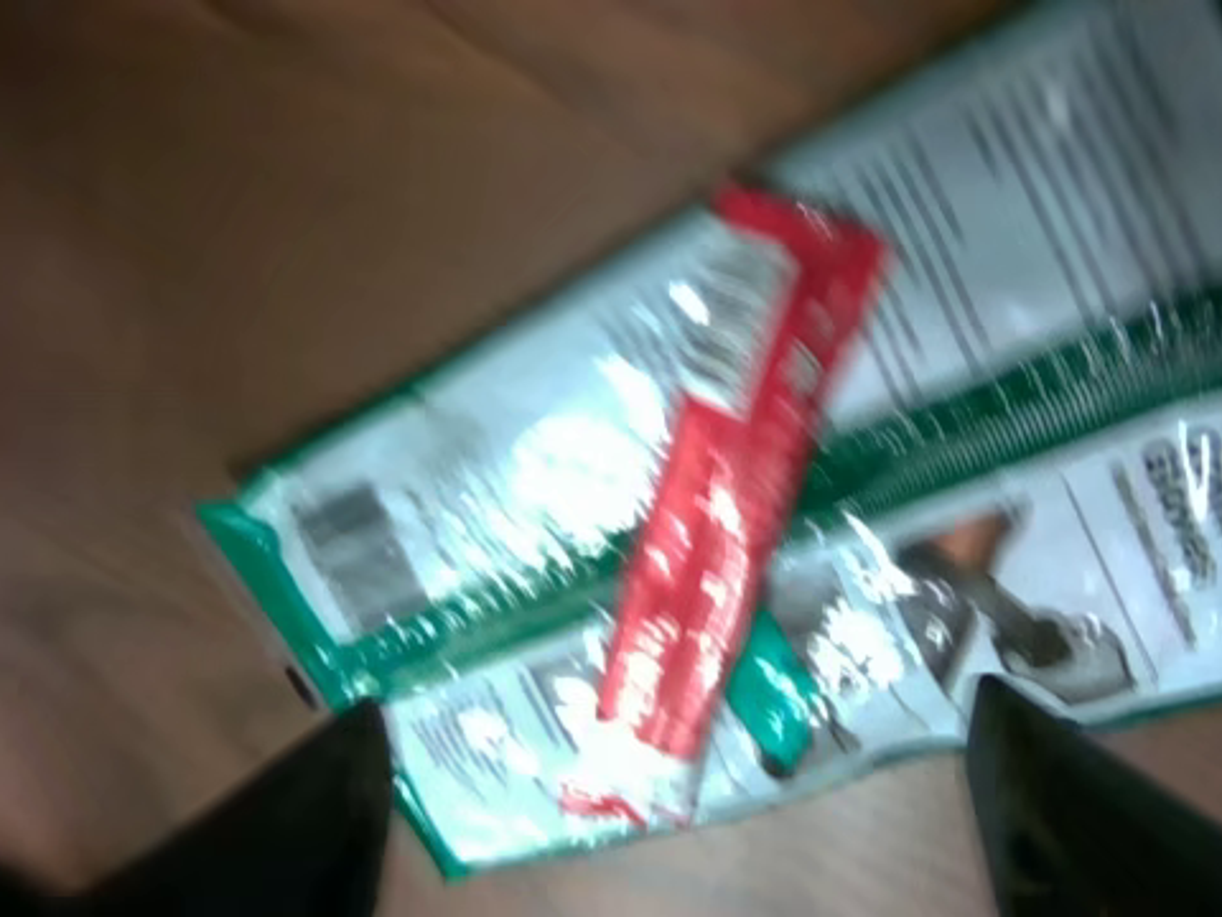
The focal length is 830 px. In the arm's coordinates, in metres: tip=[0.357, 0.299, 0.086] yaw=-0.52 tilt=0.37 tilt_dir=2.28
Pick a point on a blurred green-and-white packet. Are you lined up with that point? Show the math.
Blurred green-and-white packet: pixel (1078, 510)
Spot straight below the gripper: (809, 501)
Error right in the image ≈ 0.052 m
Error up in the image ≈ 0.004 m
Image right, in the arm's axes = (cos(yaw), sin(yaw)) = (cos(-0.52), sin(-0.52)) = (0.868, -0.497)
Image up, in the arm's axes = (-sin(yaw), cos(yaw)) = (0.497, 0.868)
Move = error right × image right + error up × image up = 0.052 × (0.868, -0.497) + 0.004 × (0.497, 0.868) = (0.047, -0.022) m
New position = tip + move = (0.357, 0.299) + (0.047, -0.022) = (0.404, 0.277) m
Distance to move = √(0.047² + (-0.022)²) = 0.052 m
Lined up (within 0.02 m)? 0.052 ≥ 0.02, so no
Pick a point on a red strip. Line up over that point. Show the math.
Red strip: pixel (721, 510)
Spot straight below the gripper: (809, 501)
Error right in the image ≈ -0.019 m
Error up in the image ≈ -0.004 m
Image right, in the arm's axes = (cos(yaw), sin(yaw)) = (cos(-0.52), sin(-0.52)) = (0.868, -0.497)
Image up, in the arm's axes = (-sin(yaw), cos(yaw)) = (0.497, 0.868)
Move = error right × image right + error up × image up = -0.019 × (0.868, -0.497) + (-0.004) × (0.497, 0.868) = (-0.018, 0.006) m
New position = tip + move = (0.357, 0.299) + (-0.018, 0.006) = (0.339, 0.305) m
Distance to move = √((-0.018)² + 0.006²) = 0.019 m
Lined up to begin with (within 0.02 m)? 0.019 < 0.02, so yes
